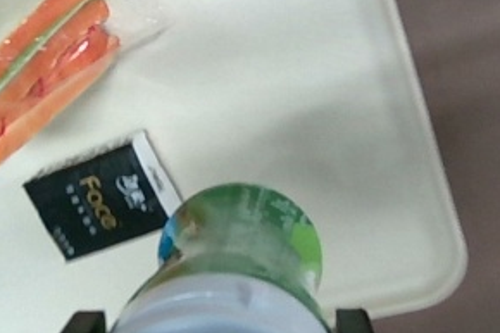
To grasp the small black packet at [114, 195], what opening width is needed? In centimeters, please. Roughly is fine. 5 centimetres
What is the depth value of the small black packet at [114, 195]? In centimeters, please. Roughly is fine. 36 centimetres
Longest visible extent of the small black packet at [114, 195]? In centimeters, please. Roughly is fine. 7 centimetres
